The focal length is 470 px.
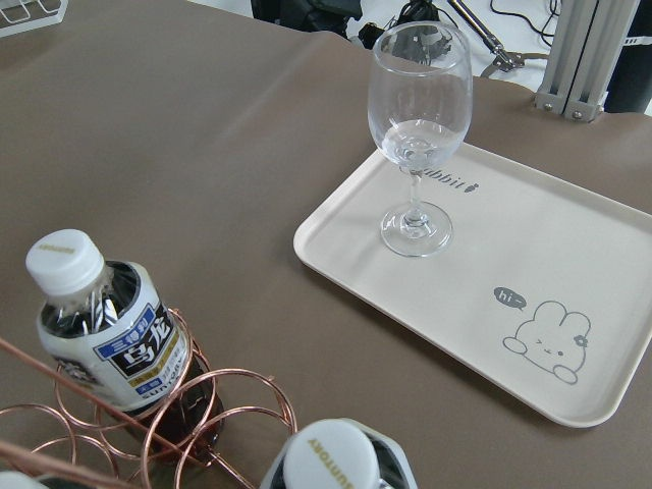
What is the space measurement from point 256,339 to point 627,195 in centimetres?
38.1

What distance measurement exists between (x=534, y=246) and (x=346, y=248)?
6.90 inches

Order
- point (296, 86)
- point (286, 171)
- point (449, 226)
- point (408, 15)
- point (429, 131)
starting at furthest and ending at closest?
1. point (408, 15)
2. point (296, 86)
3. point (286, 171)
4. point (449, 226)
5. point (429, 131)

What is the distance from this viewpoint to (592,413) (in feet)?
1.124

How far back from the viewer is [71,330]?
24.1 centimetres

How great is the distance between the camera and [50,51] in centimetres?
80.5

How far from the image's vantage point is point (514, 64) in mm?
753

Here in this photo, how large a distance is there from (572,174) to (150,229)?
0.451 metres

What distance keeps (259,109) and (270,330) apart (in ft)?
1.073

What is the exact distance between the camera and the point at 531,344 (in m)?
0.381

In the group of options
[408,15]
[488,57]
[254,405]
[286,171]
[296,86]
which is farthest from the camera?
[488,57]

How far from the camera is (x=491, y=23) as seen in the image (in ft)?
2.826

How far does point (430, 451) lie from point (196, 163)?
0.414 meters

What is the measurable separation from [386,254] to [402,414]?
15.2 centimetres

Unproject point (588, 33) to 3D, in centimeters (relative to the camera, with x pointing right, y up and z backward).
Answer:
(25.4, 20.5, -45.7)

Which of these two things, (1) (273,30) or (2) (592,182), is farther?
(1) (273,30)

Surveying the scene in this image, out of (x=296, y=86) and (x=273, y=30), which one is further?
(x=273, y=30)

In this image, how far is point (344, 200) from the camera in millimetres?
505

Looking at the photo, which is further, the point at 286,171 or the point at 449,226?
the point at 286,171

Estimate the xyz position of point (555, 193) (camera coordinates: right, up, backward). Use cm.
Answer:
(22.8, 5.0, -47.0)

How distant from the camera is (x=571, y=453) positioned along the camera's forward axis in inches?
13.09

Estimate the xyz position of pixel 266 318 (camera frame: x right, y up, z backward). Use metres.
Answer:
(-0.056, -0.069, -0.433)

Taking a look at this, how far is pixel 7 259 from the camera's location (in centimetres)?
52.4
